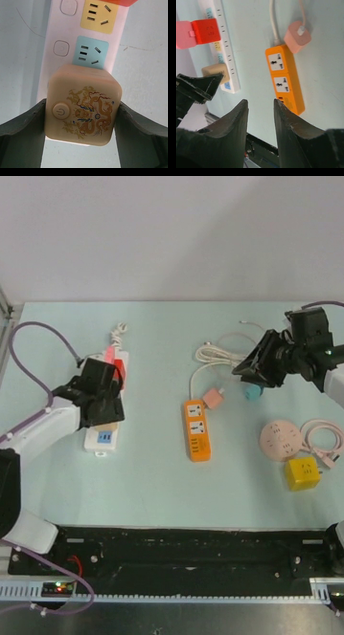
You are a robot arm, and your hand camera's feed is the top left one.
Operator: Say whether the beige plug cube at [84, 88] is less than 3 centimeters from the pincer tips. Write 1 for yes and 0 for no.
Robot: 0
